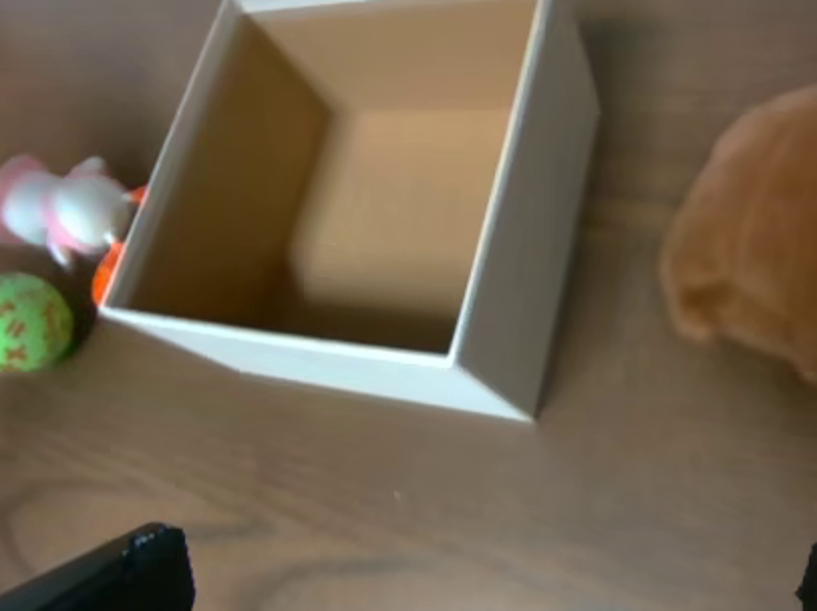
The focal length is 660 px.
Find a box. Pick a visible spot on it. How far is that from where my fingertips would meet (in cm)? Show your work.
Where the fingertips would meet: pixel (489, 584), depth ≈ 9.5 cm
Box: pixel (351, 240), depth ≈ 39.4 cm
Forward = object depth - fingertip depth = 39.4 - 9.5 = 29.9 cm
Right of the fingertips ≈ -8.4 cm
Down from the fingertips ≈ -9.8 cm
Total distance = sqrt(forward^2 + right^2 + down^2) = sqrt(29.9^2 + (-8.4)^2 + (-9.8)^2) = 32.6 cm
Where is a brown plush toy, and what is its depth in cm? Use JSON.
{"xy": [781, 250], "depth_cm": 23.1}
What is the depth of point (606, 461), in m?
0.302
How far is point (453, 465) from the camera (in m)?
0.327
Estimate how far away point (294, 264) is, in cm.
40.3
